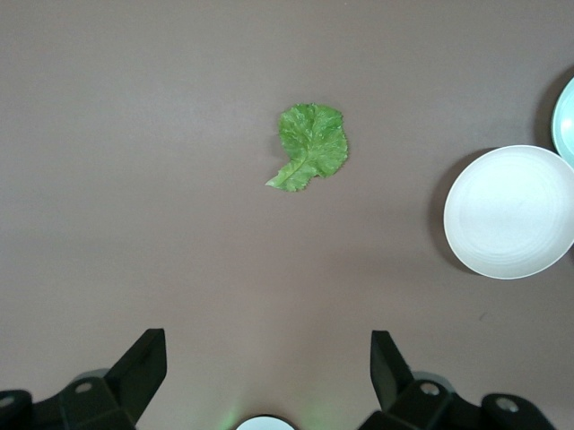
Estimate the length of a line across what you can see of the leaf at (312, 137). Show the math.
Real span ≈ 14.3 cm
Endpoints: (302, 188), (320, 105)
Span in the image = √((320 - 302)² + (188 - 105)²) = 85 px
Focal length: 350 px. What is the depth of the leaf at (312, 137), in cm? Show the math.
Depth = focal length × real span / span in the image = 350 × 14.3 / 85 = 58.9 cm
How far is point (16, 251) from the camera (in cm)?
66.4
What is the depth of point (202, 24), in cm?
57.1
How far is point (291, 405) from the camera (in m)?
0.69
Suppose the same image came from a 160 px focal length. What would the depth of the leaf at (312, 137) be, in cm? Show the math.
Depth = focal length × real span / span in the image = 160 × 14.3 / 85 = 26.9 cm
